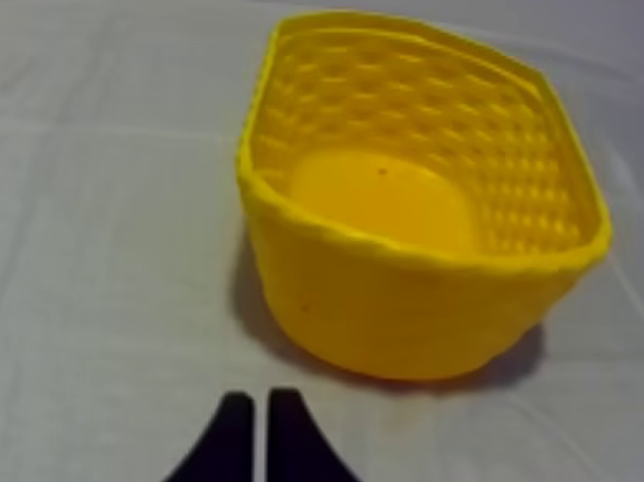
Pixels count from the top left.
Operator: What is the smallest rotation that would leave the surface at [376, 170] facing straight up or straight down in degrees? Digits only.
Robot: 2
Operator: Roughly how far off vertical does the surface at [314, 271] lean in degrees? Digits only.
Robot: 10
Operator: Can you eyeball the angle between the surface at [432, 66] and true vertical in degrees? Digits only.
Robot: 4
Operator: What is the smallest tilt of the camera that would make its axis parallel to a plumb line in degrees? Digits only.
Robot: 47
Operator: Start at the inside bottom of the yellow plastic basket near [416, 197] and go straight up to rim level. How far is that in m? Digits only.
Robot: 0.100
